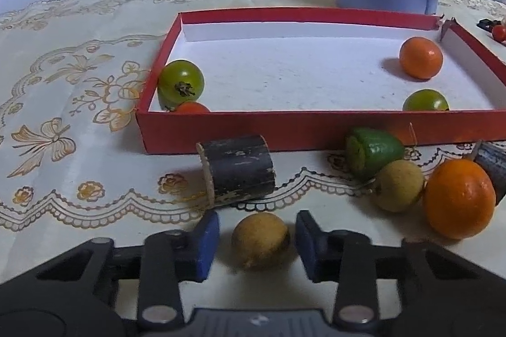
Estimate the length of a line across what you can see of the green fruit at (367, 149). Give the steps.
Real size ~ 3.1 cm
Edges: (347, 163), (391, 134)
Size in pixels = sqrt((391 - 347)**2 + (163 - 134)**2) = 53 px
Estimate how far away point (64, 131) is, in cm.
22.9
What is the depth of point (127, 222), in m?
0.170
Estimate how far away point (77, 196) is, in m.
0.181
